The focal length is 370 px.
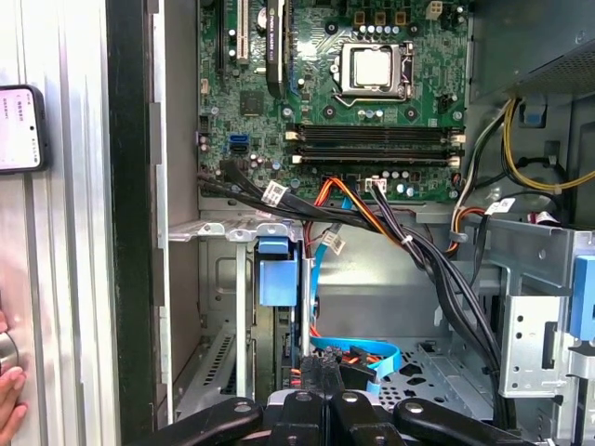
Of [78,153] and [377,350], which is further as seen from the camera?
[78,153]

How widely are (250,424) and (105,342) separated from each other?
0.337m

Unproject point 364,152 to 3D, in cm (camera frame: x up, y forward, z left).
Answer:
(6.8, 33.5, -6.1)

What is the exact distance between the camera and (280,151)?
0.342 meters

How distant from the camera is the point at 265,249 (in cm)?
20.5

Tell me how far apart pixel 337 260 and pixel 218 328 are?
138mm

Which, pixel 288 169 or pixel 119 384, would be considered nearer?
pixel 119 384

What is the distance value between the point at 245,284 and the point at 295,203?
87 mm

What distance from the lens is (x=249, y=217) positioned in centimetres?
34.8

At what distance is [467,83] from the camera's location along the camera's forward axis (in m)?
0.347

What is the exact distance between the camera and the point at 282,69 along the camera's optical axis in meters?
0.271

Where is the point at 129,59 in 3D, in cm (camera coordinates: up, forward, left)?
(8.4, 18.1, 8.4)

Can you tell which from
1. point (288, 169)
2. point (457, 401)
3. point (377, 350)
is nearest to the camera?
point (377, 350)

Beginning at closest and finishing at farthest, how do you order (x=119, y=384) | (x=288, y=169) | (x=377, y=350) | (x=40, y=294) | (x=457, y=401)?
(x=119, y=384) < (x=377, y=350) < (x=457, y=401) < (x=288, y=169) < (x=40, y=294)

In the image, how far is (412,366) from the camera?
0.339 meters

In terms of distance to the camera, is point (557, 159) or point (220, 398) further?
point (557, 159)

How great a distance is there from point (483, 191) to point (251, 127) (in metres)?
0.233

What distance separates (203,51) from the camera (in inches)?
13.13

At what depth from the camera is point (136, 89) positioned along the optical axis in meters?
0.183

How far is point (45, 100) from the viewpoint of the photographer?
0.351m

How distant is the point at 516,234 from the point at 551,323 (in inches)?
2.76

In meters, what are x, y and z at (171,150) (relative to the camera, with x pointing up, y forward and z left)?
(0.057, 0.269, 0.093)

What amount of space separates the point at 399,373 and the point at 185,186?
24.9 cm
